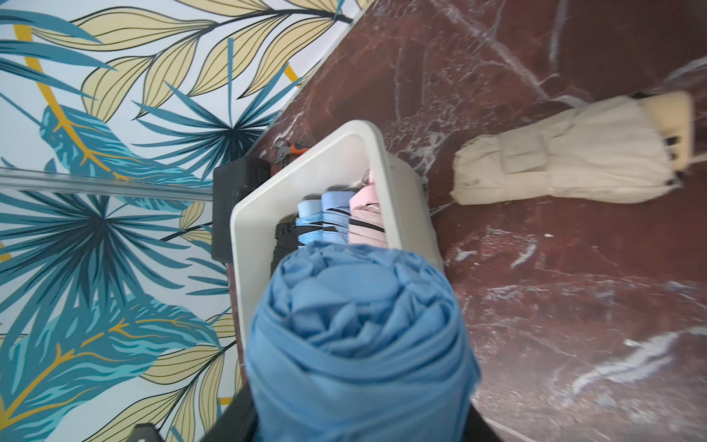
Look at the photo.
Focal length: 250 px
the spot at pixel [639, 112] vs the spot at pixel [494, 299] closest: the spot at pixel [639, 112]
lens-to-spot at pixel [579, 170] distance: 199 millimetres
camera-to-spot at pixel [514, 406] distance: 266 millimetres
